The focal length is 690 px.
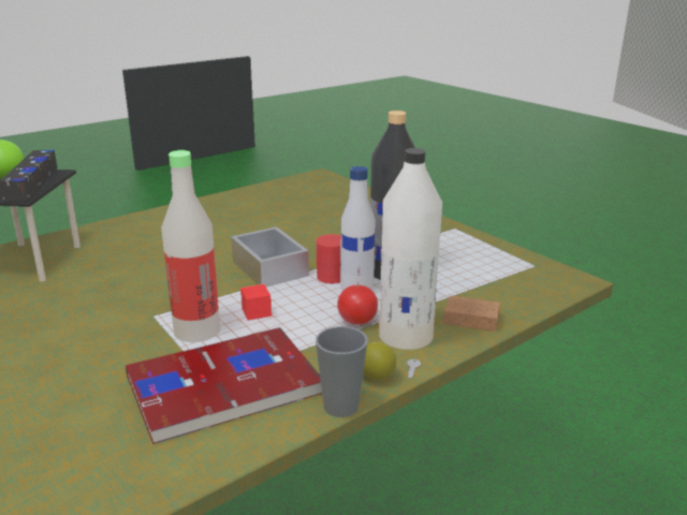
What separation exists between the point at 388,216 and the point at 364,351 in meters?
0.221

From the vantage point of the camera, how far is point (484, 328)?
3.741ft

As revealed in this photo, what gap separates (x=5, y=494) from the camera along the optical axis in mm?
803

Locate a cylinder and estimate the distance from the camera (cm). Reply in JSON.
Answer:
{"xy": [329, 259], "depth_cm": 126.7}

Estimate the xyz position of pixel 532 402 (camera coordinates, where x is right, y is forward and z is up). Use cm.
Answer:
(59.4, 214.8, -45.6)

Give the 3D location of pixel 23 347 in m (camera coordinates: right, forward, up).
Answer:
(-0.506, 1.089, -0.142)

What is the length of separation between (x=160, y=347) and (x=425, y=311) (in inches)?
16.63

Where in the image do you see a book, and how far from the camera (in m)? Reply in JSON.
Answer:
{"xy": [220, 383], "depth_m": 0.966}

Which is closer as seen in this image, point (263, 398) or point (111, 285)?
point (263, 398)

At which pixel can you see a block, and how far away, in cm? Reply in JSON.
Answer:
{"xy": [256, 302], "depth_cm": 115.3}

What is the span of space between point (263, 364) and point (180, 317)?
17.0cm

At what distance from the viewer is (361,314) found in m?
1.121

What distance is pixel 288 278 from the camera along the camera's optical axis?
1.294 metres

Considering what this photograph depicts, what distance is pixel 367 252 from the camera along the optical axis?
1215 mm

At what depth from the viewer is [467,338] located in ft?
3.667

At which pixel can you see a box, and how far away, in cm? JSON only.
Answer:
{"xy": [471, 313], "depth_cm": 113.8}

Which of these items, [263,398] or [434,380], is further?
[434,380]

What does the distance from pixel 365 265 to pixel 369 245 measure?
39mm

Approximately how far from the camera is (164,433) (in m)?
0.886

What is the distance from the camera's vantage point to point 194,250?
40.80 inches

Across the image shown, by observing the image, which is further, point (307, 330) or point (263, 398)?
point (307, 330)
